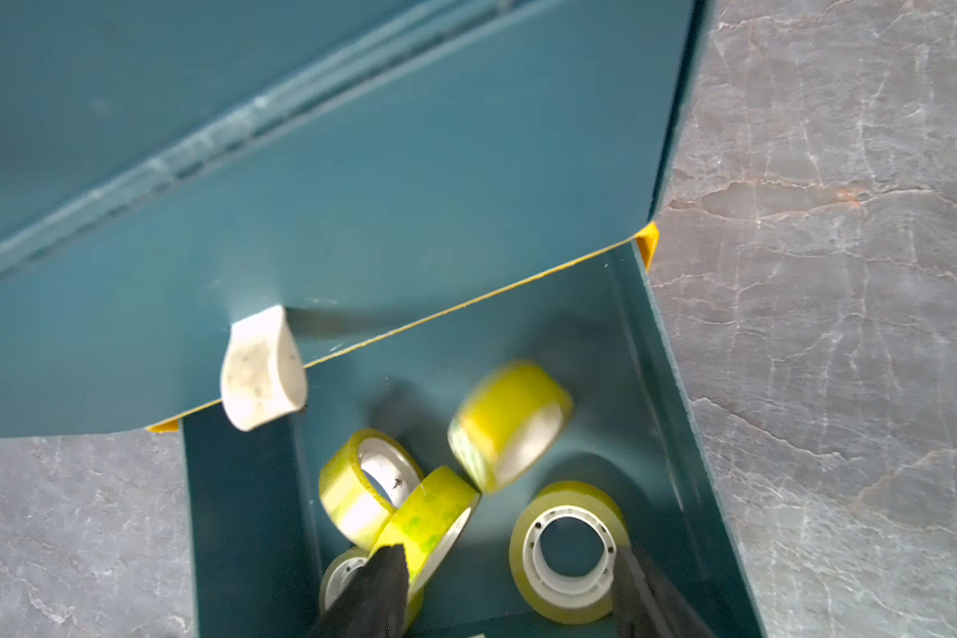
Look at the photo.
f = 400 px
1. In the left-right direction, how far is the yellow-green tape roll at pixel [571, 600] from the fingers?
1.0 inches right
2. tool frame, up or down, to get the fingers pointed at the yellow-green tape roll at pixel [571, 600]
down
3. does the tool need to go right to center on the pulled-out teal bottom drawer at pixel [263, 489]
nope
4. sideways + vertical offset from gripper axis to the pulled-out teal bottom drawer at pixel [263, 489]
4.3 inches left, 1.8 inches down
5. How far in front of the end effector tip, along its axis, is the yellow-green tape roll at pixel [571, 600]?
1.4 inches
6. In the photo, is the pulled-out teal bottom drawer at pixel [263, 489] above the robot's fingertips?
yep
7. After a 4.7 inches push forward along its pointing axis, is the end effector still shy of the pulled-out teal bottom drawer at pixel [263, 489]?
nope
